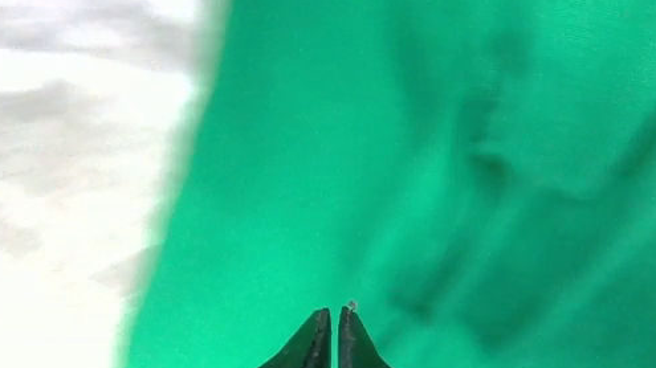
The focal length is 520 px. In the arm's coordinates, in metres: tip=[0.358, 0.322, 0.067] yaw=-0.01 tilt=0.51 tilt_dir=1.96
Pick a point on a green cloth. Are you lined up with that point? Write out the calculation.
Green cloth: at (496, 144)
Where the gripper would land: (367, 257)
Error right in the image ~ 0.042 m
Error up in the image ~ 0.043 m
Image right, in the arm's axes = (cos(yaw), sin(yaw)) = (cos(-0.01), sin(-0.01)) = (1.000, -0.010)
Image up, in the arm's axes = (-sin(yaw), cos(yaw)) = (0.010, 1.000)
Move = error right * image right + error up * image up = 0.042 * (1.000, -0.010) + 0.043 * (0.010, 1.000) = (0.042, 0.043) m
Goal = tip + move = (0.358, 0.322) + (0.042, 0.043) = (0.400, 0.365) m
Distance to move = sqrt(0.042**2 + 0.043**2) = 0.060 m
Lined up (within 0.02 m)? 0.060 >= 0.02, so no
